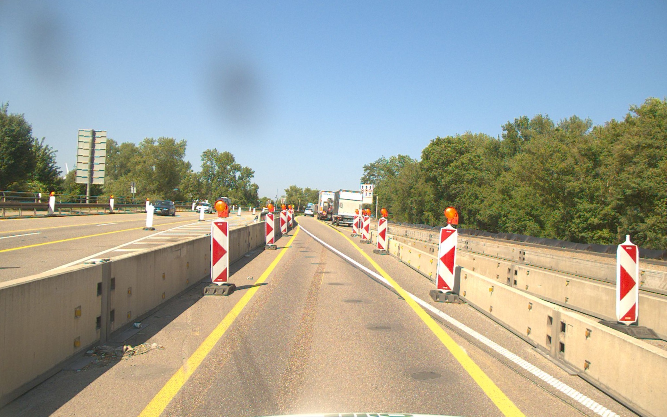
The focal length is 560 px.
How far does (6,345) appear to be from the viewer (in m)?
4.08

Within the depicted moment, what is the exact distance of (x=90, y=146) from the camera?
5605 cm

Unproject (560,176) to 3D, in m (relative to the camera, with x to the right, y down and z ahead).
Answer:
(15.30, -1.92, 38.69)

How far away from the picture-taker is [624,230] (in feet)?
103

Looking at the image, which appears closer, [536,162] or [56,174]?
[536,162]

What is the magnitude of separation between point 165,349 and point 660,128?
32602 mm

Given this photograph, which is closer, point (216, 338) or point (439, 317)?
point (216, 338)

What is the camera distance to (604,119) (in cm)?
3552

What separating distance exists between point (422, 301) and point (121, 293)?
474cm

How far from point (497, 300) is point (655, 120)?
2947 centimetres

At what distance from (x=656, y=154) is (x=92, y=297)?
1259 inches

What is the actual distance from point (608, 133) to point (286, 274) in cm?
3075

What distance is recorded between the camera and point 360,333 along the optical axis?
6786 millimetres

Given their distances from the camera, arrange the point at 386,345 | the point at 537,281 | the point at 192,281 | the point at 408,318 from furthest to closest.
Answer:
the point at 537,281
the point at 192,281
the point at 408,318
the point at 386,345

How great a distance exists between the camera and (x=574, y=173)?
1418 inches

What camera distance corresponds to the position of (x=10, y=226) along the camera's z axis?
24.7 metres

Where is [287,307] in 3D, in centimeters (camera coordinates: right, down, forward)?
(-77, 146, 838)

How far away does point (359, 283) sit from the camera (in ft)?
35.9

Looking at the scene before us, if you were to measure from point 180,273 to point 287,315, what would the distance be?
2.39 meters

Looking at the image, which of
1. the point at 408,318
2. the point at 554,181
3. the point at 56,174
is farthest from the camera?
the point at 56,174

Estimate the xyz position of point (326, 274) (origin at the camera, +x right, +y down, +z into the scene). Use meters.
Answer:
(-0.28, 1.46, 12.37)

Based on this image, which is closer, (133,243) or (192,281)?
(192,281)

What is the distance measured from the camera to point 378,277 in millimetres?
12014
